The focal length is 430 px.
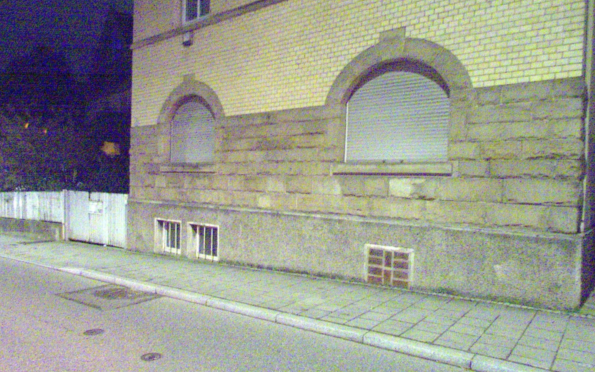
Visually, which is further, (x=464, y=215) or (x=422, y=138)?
(x=422, y=138)

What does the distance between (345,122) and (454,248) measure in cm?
253

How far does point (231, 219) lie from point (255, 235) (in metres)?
0.70

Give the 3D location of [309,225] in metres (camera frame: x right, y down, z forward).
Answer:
(0.18, 0.65, 7.34)

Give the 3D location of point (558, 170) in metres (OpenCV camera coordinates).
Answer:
(3.04, -0.17, 5.42)

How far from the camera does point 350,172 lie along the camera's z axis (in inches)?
276

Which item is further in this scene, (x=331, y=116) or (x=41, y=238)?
(x=41, y=238)

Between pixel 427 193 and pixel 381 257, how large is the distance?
1137mm

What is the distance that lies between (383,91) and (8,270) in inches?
311

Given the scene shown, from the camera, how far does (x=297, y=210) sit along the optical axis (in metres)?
7.57

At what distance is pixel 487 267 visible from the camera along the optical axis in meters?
5.76

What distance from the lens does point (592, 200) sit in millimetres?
5540

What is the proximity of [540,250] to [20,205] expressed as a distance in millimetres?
15664

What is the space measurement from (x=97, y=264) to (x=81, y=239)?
4.15 m

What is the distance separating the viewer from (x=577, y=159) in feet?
17.3

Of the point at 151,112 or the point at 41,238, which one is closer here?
the point at 151,112

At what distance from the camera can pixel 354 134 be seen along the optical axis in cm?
721

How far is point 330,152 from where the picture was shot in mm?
7127

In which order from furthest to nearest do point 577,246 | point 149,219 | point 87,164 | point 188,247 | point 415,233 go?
point 87,164
point 149,219
point 188,247
point 415,233
point 577,246

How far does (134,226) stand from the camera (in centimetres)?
1036

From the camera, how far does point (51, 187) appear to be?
1372cm

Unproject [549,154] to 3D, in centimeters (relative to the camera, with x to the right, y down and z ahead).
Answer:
(295, -37, 545)

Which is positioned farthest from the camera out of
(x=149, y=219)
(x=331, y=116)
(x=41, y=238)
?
(x=41, y=238)
